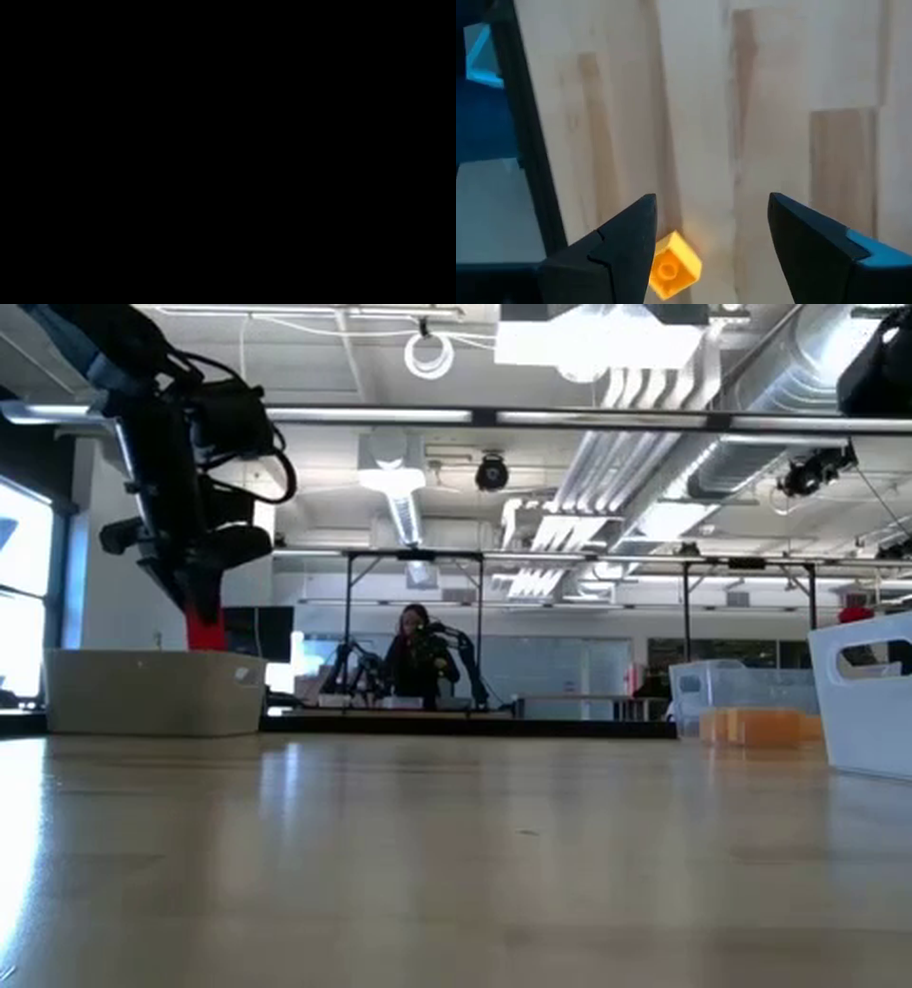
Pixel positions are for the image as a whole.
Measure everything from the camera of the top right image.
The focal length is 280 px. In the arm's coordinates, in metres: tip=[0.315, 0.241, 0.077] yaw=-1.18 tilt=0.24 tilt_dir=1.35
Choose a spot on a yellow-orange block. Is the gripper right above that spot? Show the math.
Yellow-orange block: pixel (673, 268)
Going straight down, the gripper lands at: (728, 159)
Error right in the picture ≈ -0.032 m
Error up in the picture ≈ -0.073 m
Picture right, in the arm's axes = (cos(yaw), sin(yaw)) = (cos(-1.18), sin(-1.18)) = (0.381, -0.925)
Picture up, in the arm's axes = (-sin(yaw), cos(yaw)) = (0.925, 0.381)
Move = error right × picture right + error up × picture up = -0.032 × (0.381, -0.925) + (-0.073) × (0.925, 0.381) = (-0.080, 0.002) m
Goal = tip + move = (0.315, 0.241) + (-0.080, 0.002) = (0.235, 0.243) m
Length of the move = √((-0.080)² + 0.002²) = 0.080 m
Lined up (within 0.02 m)? 0.080 ≥ 0.02, so no
